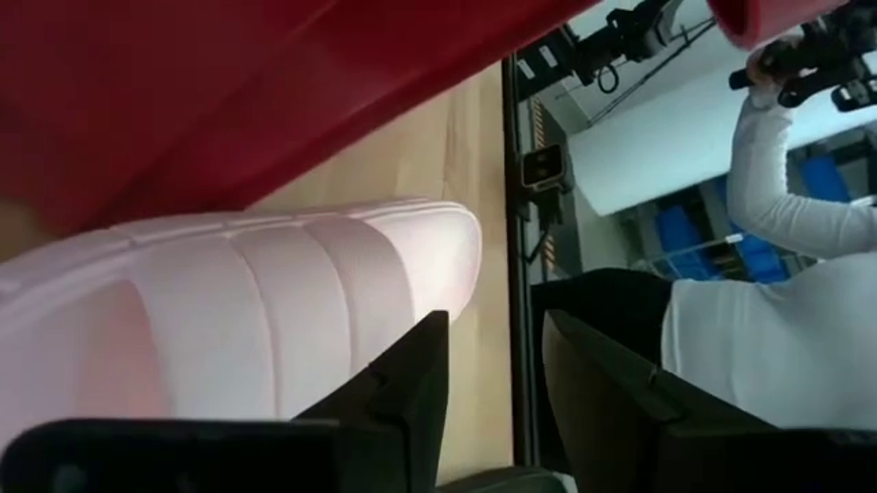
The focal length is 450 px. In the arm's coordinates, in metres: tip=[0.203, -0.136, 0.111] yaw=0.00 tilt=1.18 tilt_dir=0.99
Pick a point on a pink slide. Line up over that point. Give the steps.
Pink slide: at (208, 315)
Where the gripper would land: (228, 394)
Offset right in the image ≈ -0.048 m
Offset up in the image ≈ -0.002 m
Image right, in the arm's axes = (cos(yaw), sin(yaw)) = (cos(0.00), sin(0.00)) = (1.000, 0.000)
Image up, in the arm's axes = (-sin(yaw), cos(yaw)) = (0.000, 1.000)
Move = offset right × image right + offset up × image up = -0.048 × (1.000, 0.000) + (-0.002) × (0.000, 1.000) = (-0.048, -0.002) m
Target = tip + move = (0.203, -0.136) + (-0.048, -0.002) = (0.155, -0.138) m
Length of the move = √((-0.048)² + (-0.002)²) = 0.048 m
Already lined up (within 0.02 m)? 0.048 ≥ 0.02, so no
